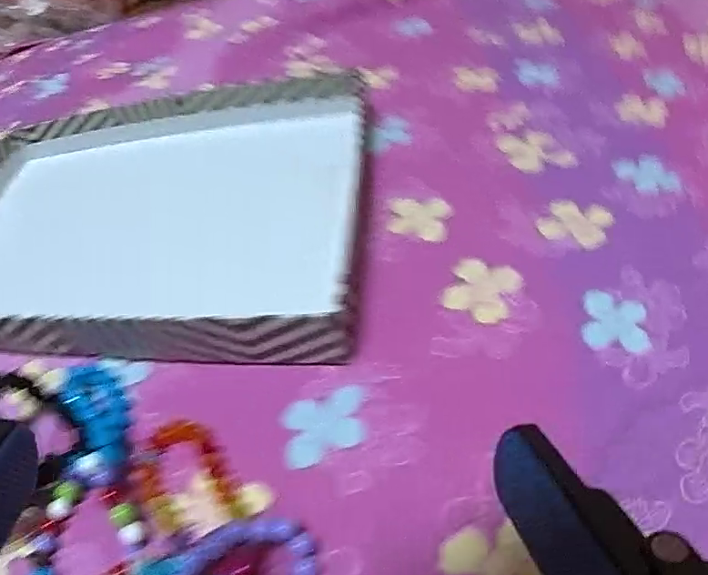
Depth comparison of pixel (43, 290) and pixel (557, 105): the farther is pixel (557, 105).
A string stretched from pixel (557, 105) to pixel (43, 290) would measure 38.6 centimetres.
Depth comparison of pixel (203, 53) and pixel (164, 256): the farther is pixel (203, 53).
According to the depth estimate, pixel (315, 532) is 20.4 centimetres from the camera.
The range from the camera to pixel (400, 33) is 50.8 centimetres.
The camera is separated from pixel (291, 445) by 23.2 centimetres.
